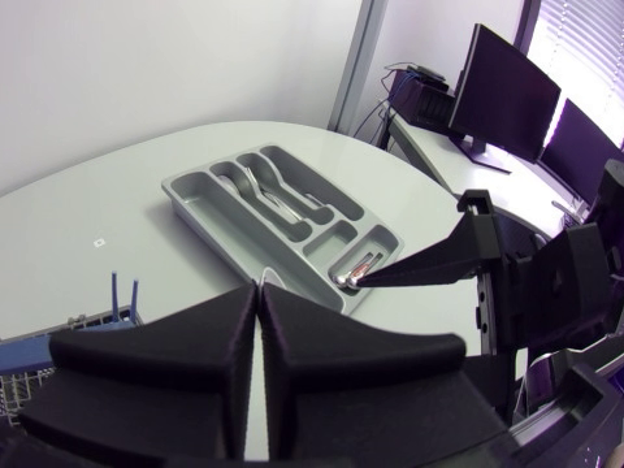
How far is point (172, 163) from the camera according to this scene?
1.886 ft

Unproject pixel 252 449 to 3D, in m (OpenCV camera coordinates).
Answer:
(-0.053, 0.244, 0.263)

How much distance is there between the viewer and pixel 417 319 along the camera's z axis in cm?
46.2

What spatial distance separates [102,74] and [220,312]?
64.4 cm

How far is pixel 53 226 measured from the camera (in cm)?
36.4

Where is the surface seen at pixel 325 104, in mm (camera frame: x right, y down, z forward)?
(76, -566, 1215)

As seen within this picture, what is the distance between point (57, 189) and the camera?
420 millimetres

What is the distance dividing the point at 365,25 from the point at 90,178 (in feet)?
2.70

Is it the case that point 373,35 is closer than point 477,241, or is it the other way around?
point 477,241

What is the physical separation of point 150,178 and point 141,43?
1.016ft

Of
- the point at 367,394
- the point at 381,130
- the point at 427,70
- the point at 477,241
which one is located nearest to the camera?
the point at 367,394

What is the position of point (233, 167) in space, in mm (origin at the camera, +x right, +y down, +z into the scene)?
(-148, -127, 534)

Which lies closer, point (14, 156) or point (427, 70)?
point (14, 156)

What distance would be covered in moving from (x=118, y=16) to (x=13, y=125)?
12.30 inches

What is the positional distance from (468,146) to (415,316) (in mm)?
1102

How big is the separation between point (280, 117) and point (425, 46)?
43.94 inches

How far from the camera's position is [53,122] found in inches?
15.64

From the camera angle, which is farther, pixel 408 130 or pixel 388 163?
pixel 408 130

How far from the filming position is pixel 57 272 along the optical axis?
0.32 metres

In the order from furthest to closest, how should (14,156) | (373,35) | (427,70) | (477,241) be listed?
1. (427,70)
2. (373,35)
3. (14,156)
4. (477,241)

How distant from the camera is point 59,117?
40.2 centimetres

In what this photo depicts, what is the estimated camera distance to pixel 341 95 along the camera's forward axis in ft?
2.79

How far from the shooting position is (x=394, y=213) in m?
0.66
